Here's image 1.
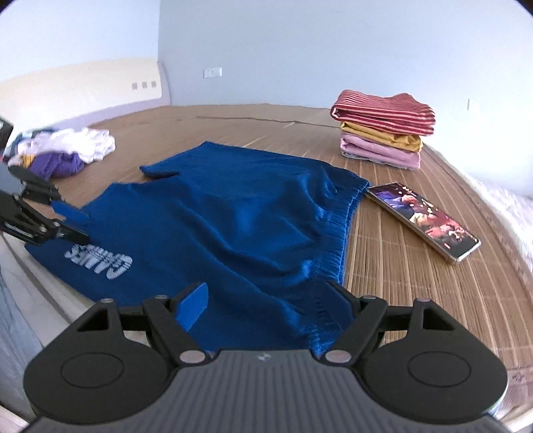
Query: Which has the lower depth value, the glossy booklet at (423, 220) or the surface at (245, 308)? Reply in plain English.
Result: the surface at (245, 308)
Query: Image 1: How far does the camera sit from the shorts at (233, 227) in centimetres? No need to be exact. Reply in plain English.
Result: Approximately 26 centimeters.
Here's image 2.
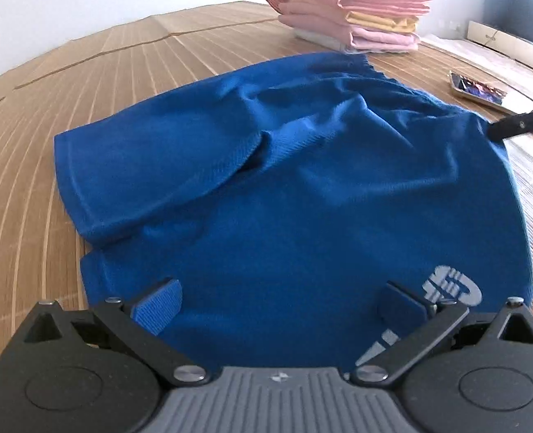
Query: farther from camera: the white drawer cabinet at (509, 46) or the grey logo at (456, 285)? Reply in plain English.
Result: The white drawer cabinet is further away.
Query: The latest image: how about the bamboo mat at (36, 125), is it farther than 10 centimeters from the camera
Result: yes
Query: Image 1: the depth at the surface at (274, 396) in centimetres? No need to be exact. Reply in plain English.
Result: 4 centimeters, roughly.
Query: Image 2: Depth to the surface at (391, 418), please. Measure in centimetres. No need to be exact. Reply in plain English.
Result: Maybe 4 centimeters.
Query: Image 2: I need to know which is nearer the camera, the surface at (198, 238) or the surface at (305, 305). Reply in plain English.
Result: The surface at (305, 305), it seems.
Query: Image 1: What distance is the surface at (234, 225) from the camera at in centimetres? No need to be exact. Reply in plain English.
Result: Around 26 centimeters.
